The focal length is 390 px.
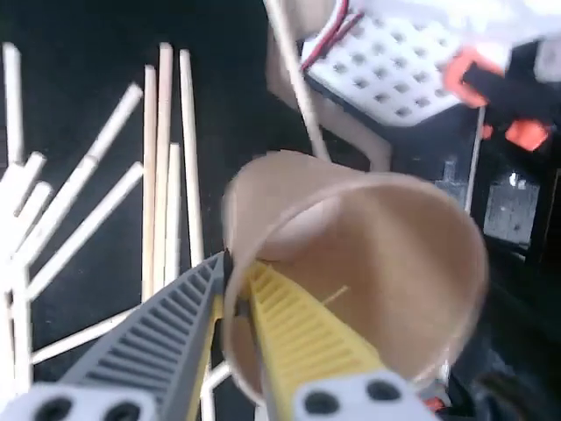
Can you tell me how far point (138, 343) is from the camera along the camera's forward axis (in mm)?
90

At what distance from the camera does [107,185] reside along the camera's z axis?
0.241 meters

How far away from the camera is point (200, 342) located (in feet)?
0.333

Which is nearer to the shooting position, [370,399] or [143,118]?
[370,399]

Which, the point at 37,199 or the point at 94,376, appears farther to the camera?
the point at 37,199

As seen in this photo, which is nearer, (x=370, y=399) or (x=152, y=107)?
(x=370, y=399)

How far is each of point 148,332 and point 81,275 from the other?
0.602 feet

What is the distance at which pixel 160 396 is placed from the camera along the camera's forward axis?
0.078 metres

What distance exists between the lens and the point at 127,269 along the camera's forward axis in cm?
24.4

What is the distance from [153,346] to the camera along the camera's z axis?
9.1 cm

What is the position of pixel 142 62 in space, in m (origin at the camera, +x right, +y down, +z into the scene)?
(-0.078, -0.083, 0.226)

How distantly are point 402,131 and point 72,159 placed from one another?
7.65 inches

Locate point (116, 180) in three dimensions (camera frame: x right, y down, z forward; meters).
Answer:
(-0.098, -0.017, 0.239)

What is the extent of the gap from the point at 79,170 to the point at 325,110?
0.152 meters

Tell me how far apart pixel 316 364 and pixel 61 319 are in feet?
0.746

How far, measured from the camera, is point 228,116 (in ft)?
0.722

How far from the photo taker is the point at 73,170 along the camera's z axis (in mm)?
244
